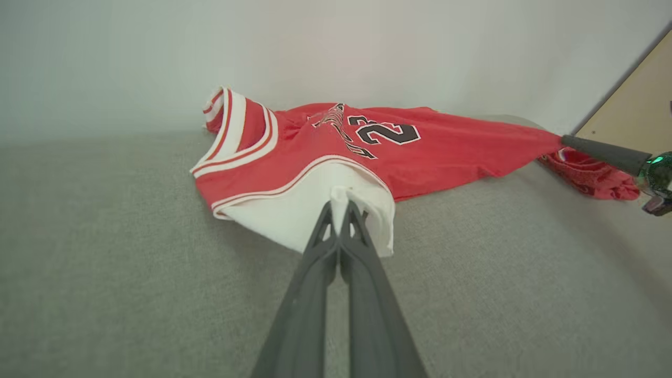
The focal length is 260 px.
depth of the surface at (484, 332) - 6.7in
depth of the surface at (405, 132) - 13.5in
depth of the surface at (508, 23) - 22.1in
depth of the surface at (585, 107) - 42.2in
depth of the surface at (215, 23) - 13.0in
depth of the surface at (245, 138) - 9.8in
